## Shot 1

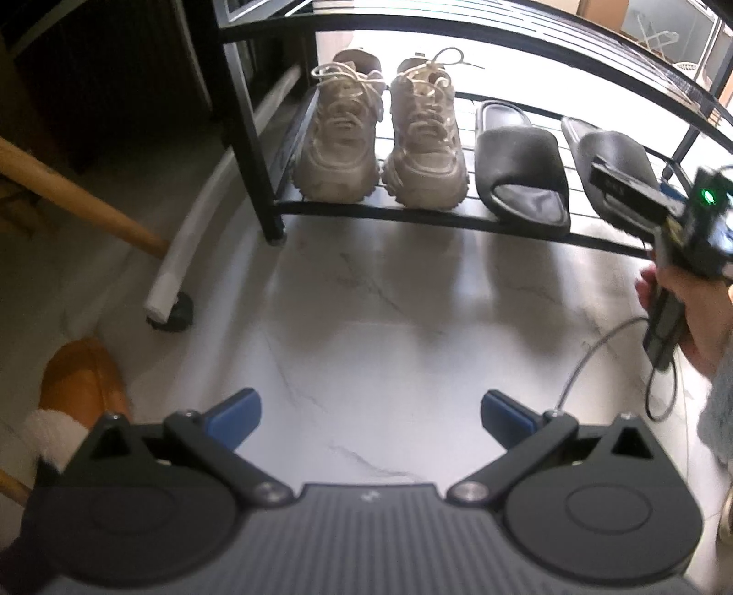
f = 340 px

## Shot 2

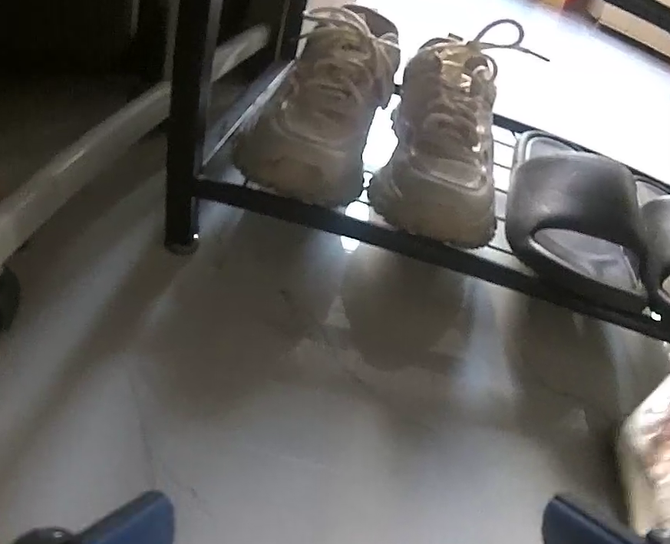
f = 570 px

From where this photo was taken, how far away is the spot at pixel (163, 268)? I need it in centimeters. about 34.8 cm
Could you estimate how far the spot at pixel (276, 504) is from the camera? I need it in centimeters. about 24.2 cm
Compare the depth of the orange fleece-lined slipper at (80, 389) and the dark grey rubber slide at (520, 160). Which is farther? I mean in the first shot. the dark grey rubber slide
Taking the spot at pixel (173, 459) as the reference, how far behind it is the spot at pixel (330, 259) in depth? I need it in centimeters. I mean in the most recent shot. about 14.5 cm
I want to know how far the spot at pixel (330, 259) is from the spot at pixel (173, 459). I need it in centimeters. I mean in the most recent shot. about 18.8 cm
